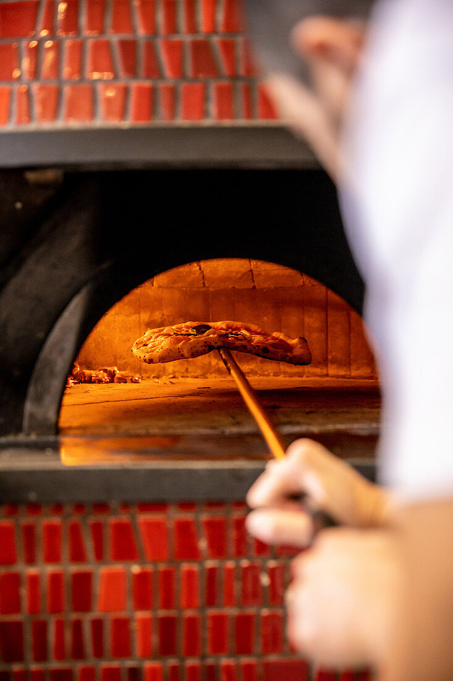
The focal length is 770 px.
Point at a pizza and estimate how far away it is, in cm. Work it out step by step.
Pixel: (216, 339)
Edges: (136, 340), (308, 345)
Size in pixels = sqrt((308 - 136)^2 + (345 - 340)^2) = 172 px
Physical size ≈ 29.0 cm
Depth = focal length * physical size / size in pixels = 770 * 29.0 / 172 = 129.8 cm
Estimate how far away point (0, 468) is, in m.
0.778
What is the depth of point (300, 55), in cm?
48.5
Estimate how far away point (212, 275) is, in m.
1.524
